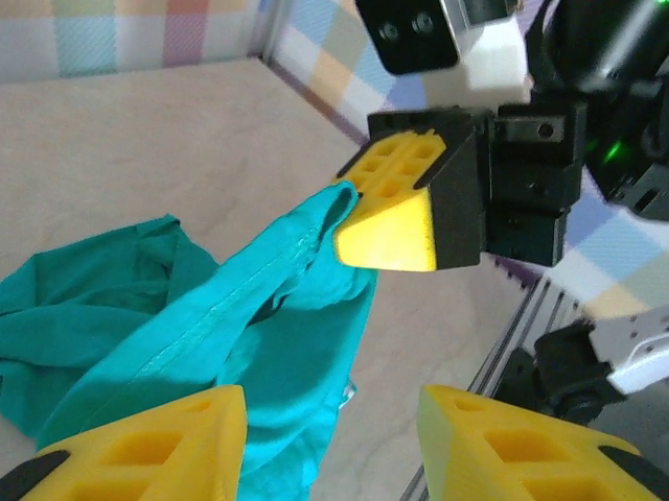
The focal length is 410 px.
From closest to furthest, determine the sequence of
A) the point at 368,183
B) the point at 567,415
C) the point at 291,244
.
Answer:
1. the point at 291,244
2. the point at 368,183
3. the point at 567,415

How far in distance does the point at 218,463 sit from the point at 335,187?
0.10 m

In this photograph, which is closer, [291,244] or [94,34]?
[291,244]

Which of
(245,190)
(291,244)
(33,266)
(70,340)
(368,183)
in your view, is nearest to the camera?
(291,244)

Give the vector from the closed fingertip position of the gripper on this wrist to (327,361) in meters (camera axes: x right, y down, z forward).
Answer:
(-0.001, 0.008, 0.070)

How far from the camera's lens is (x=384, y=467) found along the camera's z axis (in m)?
0.41

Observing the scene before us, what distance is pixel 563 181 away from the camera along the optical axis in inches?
6.36

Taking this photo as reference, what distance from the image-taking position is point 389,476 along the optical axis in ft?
1.34

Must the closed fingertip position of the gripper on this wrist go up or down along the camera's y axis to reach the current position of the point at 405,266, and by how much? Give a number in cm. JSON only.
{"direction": "up", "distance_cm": 3.0}

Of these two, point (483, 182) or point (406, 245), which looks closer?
point (406, 245)

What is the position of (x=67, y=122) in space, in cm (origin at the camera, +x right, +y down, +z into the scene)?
(-34.7, -17.2, 53.9)

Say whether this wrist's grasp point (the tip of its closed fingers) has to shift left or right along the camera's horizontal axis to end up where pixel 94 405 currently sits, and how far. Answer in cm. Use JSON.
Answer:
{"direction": "left", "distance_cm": 6.6}

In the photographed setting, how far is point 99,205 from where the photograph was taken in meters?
0.48

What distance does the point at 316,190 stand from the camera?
65.3 cm

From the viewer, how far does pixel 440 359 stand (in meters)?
0.53

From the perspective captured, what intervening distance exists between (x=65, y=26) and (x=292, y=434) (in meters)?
0.65

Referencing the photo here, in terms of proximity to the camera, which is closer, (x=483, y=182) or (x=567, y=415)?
(x=483, y=182)

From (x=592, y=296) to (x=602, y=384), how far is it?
14.85 inches

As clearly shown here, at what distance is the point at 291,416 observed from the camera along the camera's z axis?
0.555 feet

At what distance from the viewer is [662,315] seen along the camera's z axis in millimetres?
387

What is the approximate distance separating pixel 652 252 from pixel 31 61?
95.4 centimetres

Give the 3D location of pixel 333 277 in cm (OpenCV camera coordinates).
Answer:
(0.2, 1.0, 15.8)

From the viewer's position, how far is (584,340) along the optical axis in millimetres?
426

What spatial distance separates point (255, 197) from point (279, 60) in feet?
1.54

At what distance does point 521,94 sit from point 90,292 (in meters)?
0.39

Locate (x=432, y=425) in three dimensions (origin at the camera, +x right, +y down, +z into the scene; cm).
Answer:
(2.1, 3.5, 8.3)

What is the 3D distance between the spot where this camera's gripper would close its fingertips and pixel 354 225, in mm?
72
